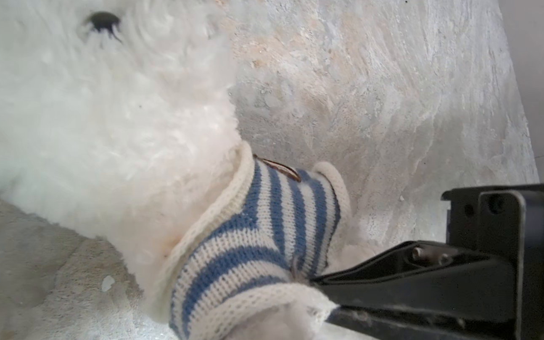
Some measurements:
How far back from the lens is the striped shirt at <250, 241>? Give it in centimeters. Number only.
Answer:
11.1
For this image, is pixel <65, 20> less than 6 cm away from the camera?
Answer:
No.
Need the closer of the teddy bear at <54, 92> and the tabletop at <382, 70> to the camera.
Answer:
teddy bear
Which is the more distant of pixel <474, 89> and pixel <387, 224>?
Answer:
pixel <474, 89>
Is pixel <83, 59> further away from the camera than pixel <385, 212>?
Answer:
No.
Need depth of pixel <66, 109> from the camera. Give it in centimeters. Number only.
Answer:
10.1
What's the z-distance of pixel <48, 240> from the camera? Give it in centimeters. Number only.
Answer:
16.5
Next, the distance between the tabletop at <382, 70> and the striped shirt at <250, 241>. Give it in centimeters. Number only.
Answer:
31.0
